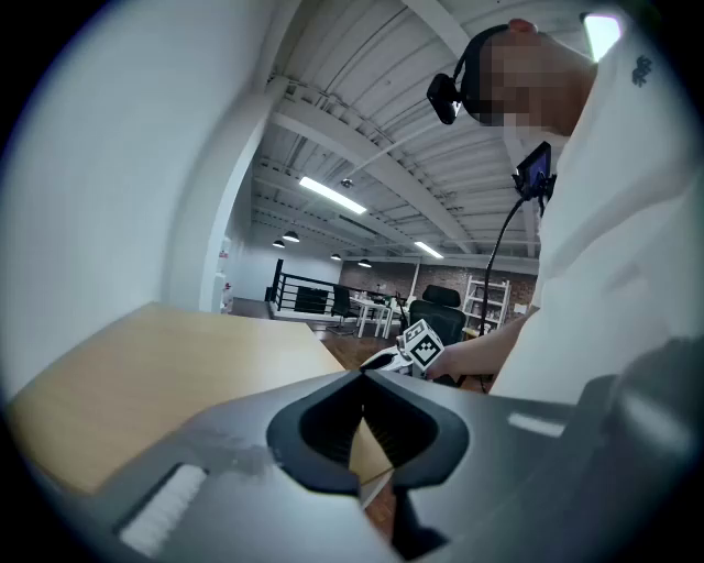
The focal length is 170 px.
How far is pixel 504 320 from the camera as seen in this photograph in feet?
10.328

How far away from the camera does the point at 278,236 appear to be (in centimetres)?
454.5

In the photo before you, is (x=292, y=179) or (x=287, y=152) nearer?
(x=287, y=152)

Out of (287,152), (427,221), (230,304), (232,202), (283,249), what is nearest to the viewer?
(232,202)

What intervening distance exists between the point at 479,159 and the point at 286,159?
303.8 centimetres

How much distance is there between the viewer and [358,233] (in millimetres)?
4660

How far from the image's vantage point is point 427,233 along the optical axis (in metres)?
4.086

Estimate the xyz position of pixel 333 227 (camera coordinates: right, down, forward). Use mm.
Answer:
(-629, -1661, 4703)

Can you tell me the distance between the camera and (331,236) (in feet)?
16.109

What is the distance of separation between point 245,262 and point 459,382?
5.307 metres

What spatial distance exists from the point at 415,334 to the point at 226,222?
1.813 meters

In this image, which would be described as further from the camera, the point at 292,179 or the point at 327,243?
the point at 327,243

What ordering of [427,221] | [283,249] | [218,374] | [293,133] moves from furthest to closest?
1. [283,249]
2. [427,221]
3. [293,133]
4. [218,374]

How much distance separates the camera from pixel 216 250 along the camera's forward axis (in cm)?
120.3

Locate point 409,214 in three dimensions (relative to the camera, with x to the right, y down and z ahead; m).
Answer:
(1.211, -1.531, 3.446)

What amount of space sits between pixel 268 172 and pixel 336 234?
243.4 cm

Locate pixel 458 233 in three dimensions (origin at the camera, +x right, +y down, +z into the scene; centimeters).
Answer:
(230.7, -112.3, 330.3)

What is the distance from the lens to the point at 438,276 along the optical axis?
434.1cm

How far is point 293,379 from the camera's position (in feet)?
1.650

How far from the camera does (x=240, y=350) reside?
0.575 metres

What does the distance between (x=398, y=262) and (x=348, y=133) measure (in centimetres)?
363.2

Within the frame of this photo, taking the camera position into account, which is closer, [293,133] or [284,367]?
[284,367]

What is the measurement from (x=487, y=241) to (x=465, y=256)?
0.826 metres
